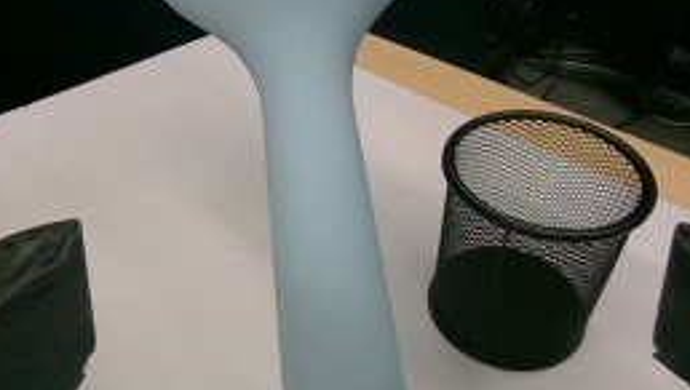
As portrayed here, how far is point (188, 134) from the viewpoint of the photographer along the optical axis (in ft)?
1.460

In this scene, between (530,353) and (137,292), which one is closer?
(530,353)

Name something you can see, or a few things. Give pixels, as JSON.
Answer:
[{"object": "black mesh cup", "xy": [541, 244]}]

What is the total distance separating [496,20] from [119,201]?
5.630 ft

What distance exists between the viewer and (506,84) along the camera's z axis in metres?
1.816

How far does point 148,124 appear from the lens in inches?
17.88

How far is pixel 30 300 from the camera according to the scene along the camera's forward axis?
0.067 metres

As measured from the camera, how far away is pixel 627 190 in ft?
0.869

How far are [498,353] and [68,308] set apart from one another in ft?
0.803

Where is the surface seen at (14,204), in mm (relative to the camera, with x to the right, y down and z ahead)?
(-220, 6, 376)

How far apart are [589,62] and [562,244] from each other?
6.159ft

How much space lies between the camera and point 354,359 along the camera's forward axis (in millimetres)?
132

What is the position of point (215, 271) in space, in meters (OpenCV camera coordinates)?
(-0.076, 0.045, 0.337)

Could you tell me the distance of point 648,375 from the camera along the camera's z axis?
0.291 metres

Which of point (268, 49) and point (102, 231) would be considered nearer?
point (268, 49)

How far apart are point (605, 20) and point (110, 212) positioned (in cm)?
183.0

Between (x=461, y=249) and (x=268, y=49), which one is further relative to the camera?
(x=461, y=249)

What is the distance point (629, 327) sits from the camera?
31.3cm
